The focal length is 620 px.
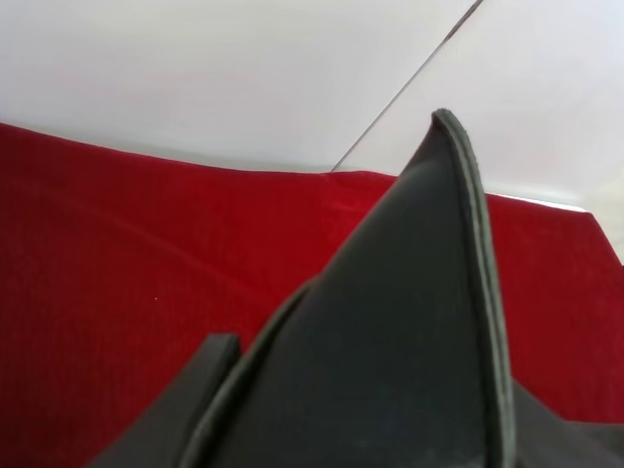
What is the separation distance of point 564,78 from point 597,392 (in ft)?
0.89

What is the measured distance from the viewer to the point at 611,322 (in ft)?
1.91

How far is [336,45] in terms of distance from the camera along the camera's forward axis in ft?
1.50

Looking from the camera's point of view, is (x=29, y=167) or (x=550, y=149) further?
(x=550, y=149)

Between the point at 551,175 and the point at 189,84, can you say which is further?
the point at 551,175

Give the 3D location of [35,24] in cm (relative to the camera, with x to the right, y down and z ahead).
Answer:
(-17.6, -13.3, 39.7)

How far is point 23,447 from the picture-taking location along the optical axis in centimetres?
33.0

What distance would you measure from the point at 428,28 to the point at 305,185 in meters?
0.17

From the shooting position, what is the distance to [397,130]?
0.55m

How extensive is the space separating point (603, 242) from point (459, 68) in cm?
27.7

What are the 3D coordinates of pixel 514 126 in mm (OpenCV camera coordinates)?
(190, -101, 582)

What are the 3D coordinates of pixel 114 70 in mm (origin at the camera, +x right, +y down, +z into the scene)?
(-138, -115, 436)

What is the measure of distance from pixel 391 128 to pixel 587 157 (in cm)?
24.2

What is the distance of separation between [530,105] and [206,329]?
353 millimetres

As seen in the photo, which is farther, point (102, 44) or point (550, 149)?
point (550, 149)

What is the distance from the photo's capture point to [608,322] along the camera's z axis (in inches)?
22.83

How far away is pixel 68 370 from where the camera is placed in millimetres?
364

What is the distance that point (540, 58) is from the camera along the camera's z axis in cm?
51.5

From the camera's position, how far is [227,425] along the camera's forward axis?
0.09 m

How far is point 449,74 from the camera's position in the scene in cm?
50.9

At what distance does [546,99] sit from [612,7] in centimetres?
9.7

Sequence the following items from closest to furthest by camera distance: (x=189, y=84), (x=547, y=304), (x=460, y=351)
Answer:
(x=460, y=351) < (x=189, y=84) < (x=547, y=304)

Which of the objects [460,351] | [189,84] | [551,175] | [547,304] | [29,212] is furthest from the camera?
[551,175]
